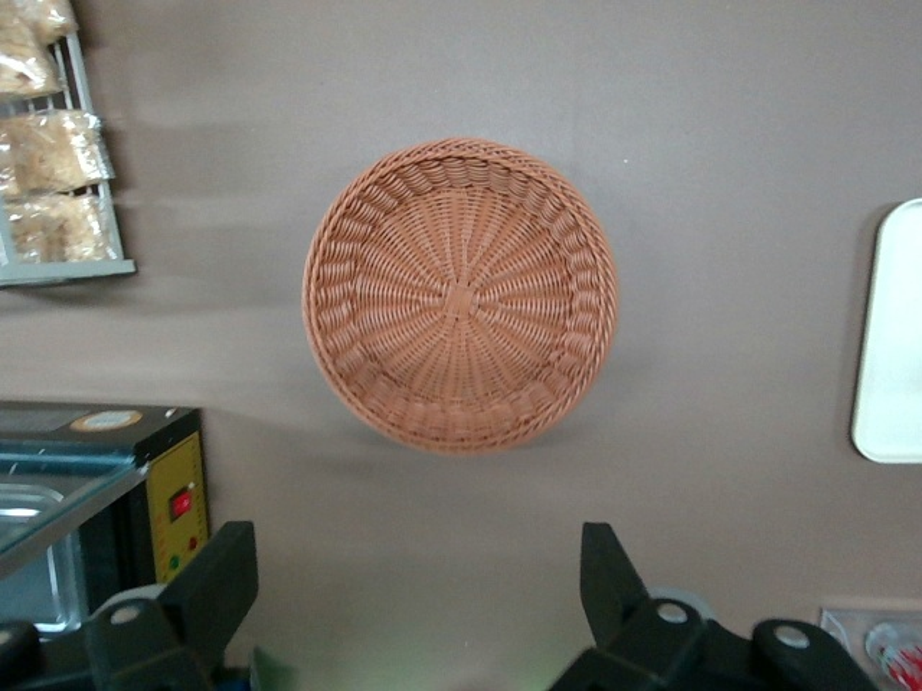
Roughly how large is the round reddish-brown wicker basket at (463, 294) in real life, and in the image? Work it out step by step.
True size ≈ 29.0 cm
Edges: (459, 138), (459, 452)
Size in the image = 452 - 138 = 314 px
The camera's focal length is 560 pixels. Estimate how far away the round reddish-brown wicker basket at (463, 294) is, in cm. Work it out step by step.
Depth = focal length · true size / size in the image = 560 · 29.0 / 314 = 51.7 cm
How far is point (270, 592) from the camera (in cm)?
65.1
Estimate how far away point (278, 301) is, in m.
0.582
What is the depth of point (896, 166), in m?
0.527
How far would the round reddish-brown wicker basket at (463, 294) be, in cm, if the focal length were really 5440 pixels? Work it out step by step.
Depth = focal length · true size / size in the image = 5440 · 29.0 / 314 = 502.4 cm
